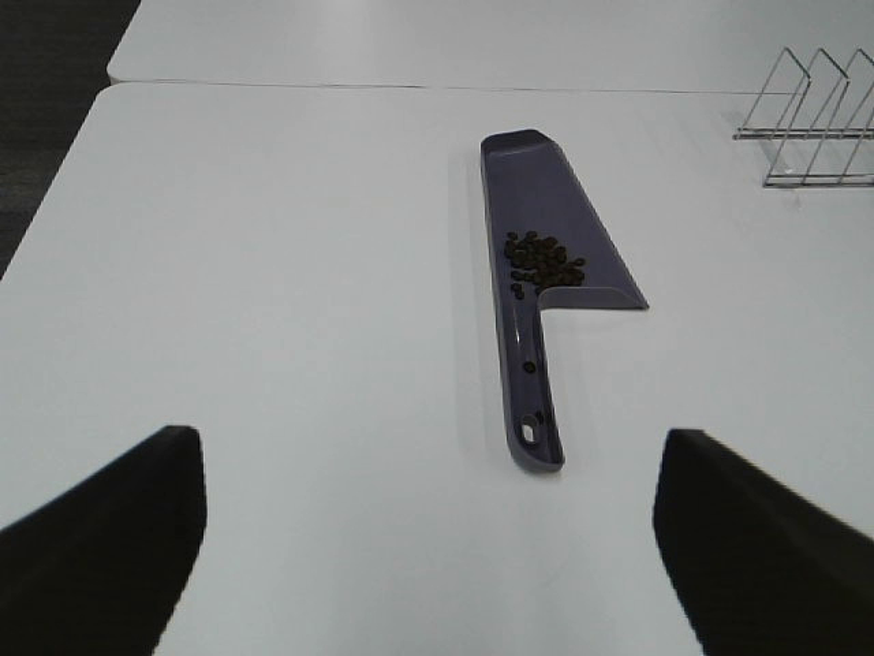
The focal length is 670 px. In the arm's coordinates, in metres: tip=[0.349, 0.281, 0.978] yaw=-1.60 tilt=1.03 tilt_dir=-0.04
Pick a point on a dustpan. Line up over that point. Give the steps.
Dustpan: pixel (540, 226)
Going straight down, the gripper lands: below the image
Gap right in the image ≈ 0.099 m
Gap up in the image ≈ 0.335 m
Image right, in the arm's axes = (cos(yaw), sin(yaw)) = (cos(-1.60), sin(-1.60)) = (-0.029, -1.000)
Image up, in the arm's axes = (-sin(yaw), cos(yaw)) = (1.000, -0.029)
Move = gap right · image right + gap up · image up = 0.099 · (-0.029, -1.000) + 0.335 · (1.000, -0.029) = (0.332, -0.109) m
New position = tip + move = (0.349, 0.281) + (0.332, -0.109) = (0.681, 0.172) m
Distance to move = √(0.332² + (-0.109)²) = 0.349 m
Lined up before moving (within 0.02 m)? 0.349 ≥ 0.02, so no
